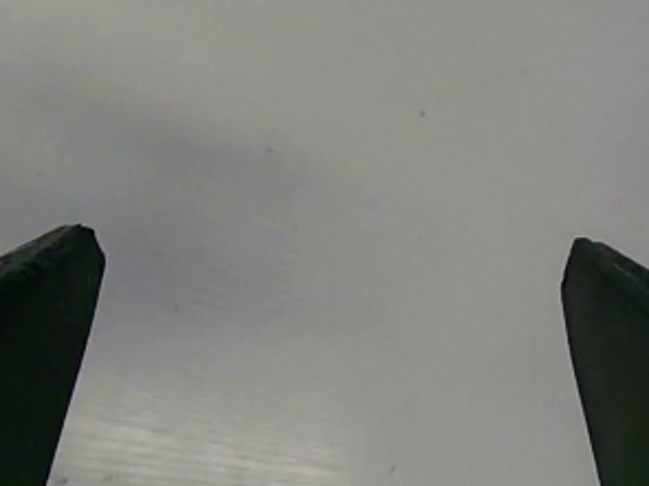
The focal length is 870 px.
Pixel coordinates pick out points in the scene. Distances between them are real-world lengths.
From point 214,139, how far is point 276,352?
4.02 inches

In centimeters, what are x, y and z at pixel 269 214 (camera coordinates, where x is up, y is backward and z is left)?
(1.3, -37.8, 2.4)

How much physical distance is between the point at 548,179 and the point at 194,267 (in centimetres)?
19.2

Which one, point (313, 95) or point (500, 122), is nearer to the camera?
point (313, 95)

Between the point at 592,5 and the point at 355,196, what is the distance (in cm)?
16.4

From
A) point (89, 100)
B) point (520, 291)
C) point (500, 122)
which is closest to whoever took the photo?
point (89, 100)

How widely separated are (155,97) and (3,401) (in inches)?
9.47

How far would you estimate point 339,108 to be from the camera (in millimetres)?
380

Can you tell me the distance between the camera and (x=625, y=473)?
0.118 m

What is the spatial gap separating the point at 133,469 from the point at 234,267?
9.5cm

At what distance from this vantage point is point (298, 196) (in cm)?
38.2

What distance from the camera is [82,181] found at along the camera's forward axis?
0.339m

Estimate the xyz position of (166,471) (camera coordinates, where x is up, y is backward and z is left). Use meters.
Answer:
(-0.098, -0.387, 0.068)

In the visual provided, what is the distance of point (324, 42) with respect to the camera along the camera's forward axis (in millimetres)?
369

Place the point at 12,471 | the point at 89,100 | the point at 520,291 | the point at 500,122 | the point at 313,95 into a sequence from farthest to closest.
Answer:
1. the point at 520,291
2. the point at 500,122
3. the point at 313,95
4. the point at 89,100
5. the point at 12,471

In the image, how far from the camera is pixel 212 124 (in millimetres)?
356

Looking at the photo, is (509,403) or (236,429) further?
(509,403)

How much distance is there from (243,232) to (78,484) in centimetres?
12.3

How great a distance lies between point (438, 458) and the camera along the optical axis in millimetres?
455

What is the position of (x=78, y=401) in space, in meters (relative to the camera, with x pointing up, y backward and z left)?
(-0.063, -0.361, 0.099)

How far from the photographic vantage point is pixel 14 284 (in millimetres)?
119

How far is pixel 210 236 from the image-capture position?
36.8 cm

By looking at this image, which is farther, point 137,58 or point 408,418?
point 408,418
